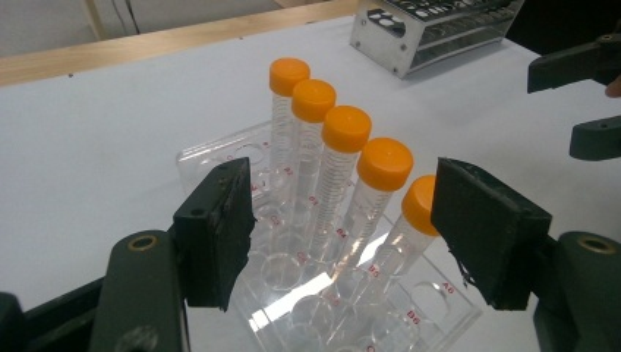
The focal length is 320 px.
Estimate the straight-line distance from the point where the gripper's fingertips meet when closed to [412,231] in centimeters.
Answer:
3.7

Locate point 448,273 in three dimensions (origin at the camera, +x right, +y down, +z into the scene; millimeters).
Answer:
(101, 71, 227)

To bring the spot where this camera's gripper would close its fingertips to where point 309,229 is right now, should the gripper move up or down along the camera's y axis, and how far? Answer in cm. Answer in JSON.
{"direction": "down", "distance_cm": 2.1}

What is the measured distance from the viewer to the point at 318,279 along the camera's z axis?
14.3 centimetres

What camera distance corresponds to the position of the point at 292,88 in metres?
0.157

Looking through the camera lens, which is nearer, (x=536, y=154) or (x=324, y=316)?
(x=324, y=316)

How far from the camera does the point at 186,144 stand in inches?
11.13

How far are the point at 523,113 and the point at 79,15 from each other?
227.5 centimetres

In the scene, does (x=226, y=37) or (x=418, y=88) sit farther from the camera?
(x=226, y=37)

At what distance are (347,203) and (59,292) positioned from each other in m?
0.182

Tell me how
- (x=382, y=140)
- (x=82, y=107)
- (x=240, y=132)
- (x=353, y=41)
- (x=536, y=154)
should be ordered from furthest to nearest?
1. (x=353, y=41)
2. (x=536, y=154)
3. (x=82, y=107)
4. (x=240, y=132)
5. (x=382, y=140)

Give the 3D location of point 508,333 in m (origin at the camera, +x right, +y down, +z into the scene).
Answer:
(0.130, 0.103, 0.204)

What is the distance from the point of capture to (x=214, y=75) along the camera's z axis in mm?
358

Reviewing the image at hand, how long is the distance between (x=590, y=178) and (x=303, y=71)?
329 mm

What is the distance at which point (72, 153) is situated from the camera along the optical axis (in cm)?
26.1

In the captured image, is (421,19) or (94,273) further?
(421,19)

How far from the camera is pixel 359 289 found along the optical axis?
142mm

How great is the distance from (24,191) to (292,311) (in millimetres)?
231

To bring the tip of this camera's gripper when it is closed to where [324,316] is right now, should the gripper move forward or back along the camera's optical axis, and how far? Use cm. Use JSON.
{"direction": "forward", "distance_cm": 2.0}

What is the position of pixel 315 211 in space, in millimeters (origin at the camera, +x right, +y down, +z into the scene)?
(4, 19, 166)

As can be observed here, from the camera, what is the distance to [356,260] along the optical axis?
0.152 m

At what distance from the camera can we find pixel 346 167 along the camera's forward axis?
0.484 ft

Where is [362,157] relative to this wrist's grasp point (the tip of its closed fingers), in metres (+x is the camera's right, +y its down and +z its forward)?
(0.011, -0.014, 0.014)

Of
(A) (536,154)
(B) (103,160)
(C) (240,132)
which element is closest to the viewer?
(C) (240,132)

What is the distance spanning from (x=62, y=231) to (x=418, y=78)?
1.299 feet

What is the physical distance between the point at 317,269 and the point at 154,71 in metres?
0.313

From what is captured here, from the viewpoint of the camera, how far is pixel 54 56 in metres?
0.381
